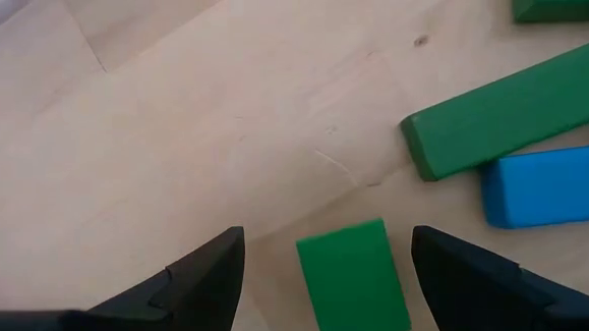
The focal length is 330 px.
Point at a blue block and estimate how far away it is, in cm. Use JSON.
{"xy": [550, 187], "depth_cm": 10.8}
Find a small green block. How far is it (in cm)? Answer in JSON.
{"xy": [567, 14], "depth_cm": 11.6}
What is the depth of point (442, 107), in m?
0.110
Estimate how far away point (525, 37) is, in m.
0.122
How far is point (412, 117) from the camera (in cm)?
11.2
